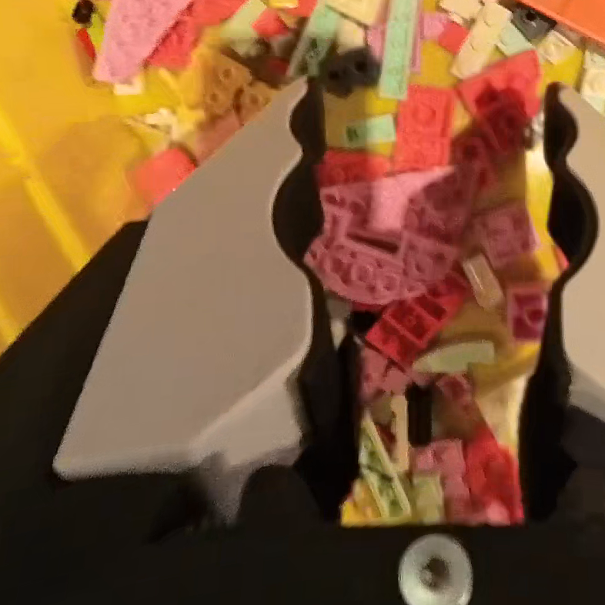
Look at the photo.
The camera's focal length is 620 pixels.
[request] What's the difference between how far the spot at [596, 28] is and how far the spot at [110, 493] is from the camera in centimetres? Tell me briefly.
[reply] About 7.7 centimetres further away.
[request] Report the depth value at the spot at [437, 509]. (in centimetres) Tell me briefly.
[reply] 20.4 centimetres or so.
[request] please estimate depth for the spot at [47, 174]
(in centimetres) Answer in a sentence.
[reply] It's 16.4 centimetres away.
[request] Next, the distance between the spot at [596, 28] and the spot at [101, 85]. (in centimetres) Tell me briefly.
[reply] Estimated: 14.9 centimetres.
